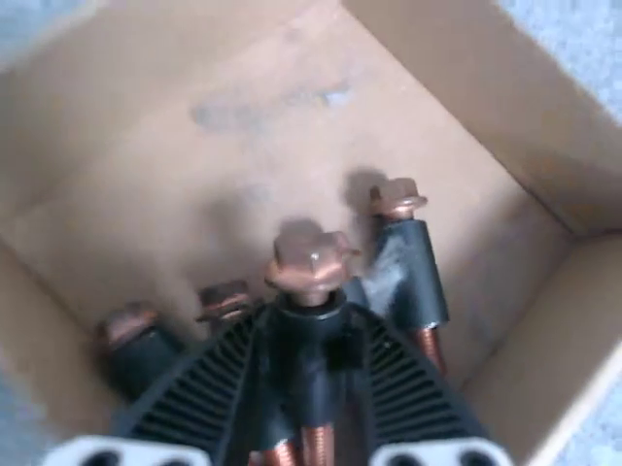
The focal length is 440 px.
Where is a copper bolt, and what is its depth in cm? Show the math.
Position in the image: (396, 198)
Opposite edges: (370, 199), (426, 199)
Size in the image = 426 - 370 = 56 px
Physical size ≈ 2.0 cm
Depth = focal length * physical size / size in the image = 440 * 2.0 / 56 = 15.7 cm
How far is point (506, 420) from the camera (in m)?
0.123
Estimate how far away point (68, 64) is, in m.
0.115
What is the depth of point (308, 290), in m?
0.103
